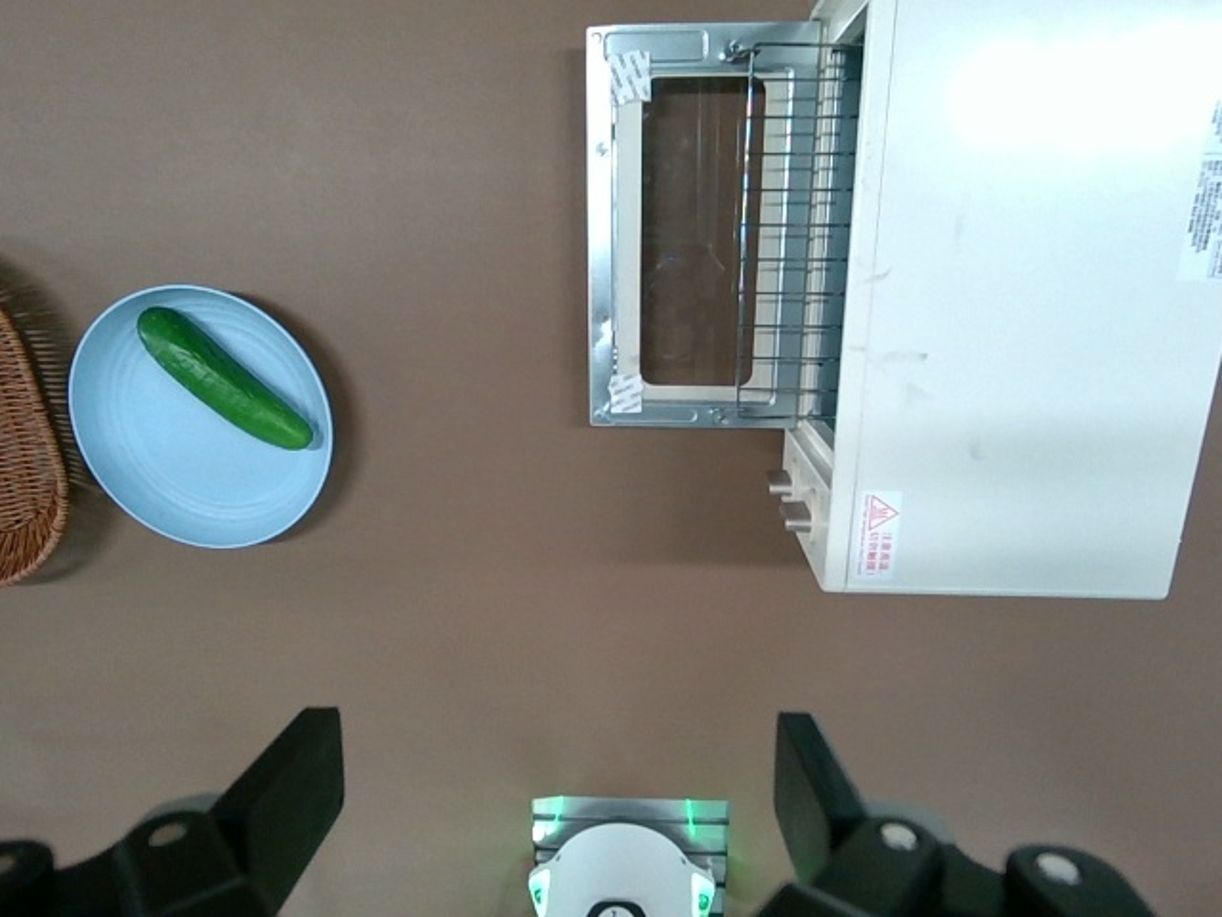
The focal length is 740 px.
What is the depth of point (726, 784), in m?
0.726
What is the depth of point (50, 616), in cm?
70.0
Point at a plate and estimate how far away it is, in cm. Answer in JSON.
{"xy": [199, 417], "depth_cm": 63.3}
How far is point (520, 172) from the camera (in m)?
0.577
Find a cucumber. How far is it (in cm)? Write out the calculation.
Pixel: (224, 377)
Edges: (141, 314), (299, 450)
Size in the image = sqrt((299 - 141)^2 + (450 - 314)^2) = 208 px
Actual size ≈ 16.2 cm
Depth = focal length * actual size / size in the image = 740 * 16.2 / 208 = 57.6 cm
